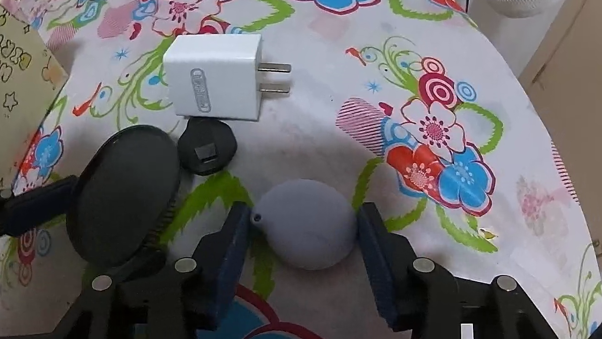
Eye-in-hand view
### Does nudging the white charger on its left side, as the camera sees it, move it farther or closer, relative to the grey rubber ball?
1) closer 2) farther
1

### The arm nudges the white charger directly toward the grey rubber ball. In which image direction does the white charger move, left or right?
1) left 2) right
2

